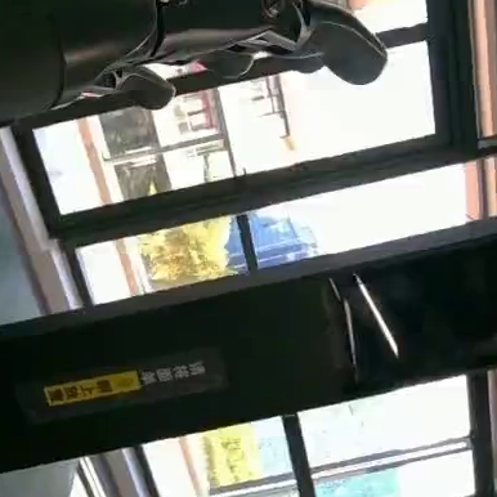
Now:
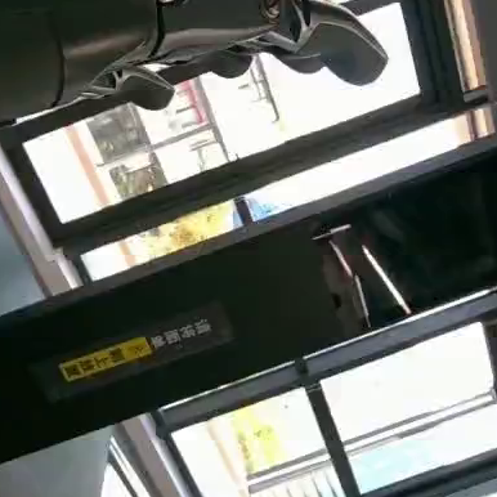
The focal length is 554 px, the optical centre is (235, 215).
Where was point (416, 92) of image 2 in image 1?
[431, 132]
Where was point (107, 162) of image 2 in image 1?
[113, 158]
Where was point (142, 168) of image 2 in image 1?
[146, 164]
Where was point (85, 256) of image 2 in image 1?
[80, 251]
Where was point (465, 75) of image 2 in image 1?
[482, 120]
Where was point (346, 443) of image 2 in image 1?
[315, 470]
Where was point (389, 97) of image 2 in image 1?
[404, 134]
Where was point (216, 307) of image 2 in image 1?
[214, 351]
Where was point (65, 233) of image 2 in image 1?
[63, 225]
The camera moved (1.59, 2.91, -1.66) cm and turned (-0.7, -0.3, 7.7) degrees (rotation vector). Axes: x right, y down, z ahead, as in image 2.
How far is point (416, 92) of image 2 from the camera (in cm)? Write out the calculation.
Same point in image 1: (431, 132)
Lens distortion: small
Without the rotation = (431, 132) rotated by (0.7, 0.3, -7.7) degrees = (421, 99)
Parallax in y = 99 - 92 = 7 px, too small to triangulate
Estimated depth ≈ 203.7 cm
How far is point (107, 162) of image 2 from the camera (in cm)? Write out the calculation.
Same point in image 1: (113, 158)
Lens distortion: small
Without the rotation = (113, 158) rotated by (0.7, 0.3, -7.7) degrees = (109, 168)
Parallax in y = 168 - 162 = 6 px, too small to triangulate
Estimated depth ≈ 213.5 cm
